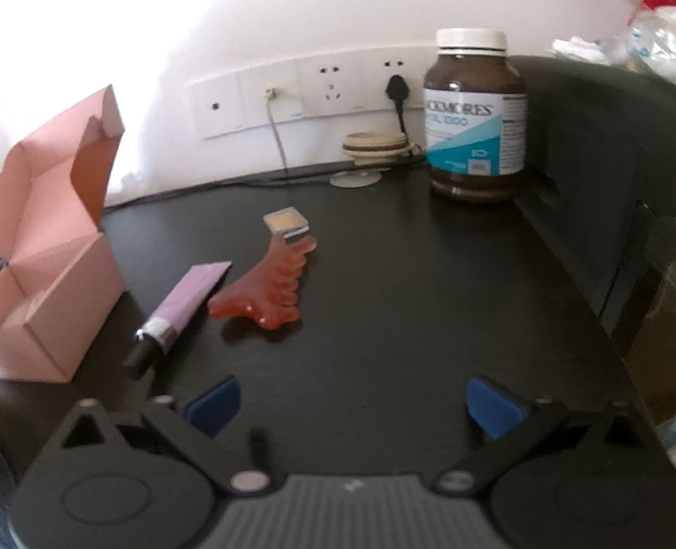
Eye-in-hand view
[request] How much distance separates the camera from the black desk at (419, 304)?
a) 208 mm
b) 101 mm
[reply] a
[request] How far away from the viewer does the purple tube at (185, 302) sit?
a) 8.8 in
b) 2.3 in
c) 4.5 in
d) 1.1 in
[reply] a
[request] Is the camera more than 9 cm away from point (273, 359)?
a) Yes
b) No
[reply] a
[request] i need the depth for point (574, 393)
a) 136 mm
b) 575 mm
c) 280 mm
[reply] a
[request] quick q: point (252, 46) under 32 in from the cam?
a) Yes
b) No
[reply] a
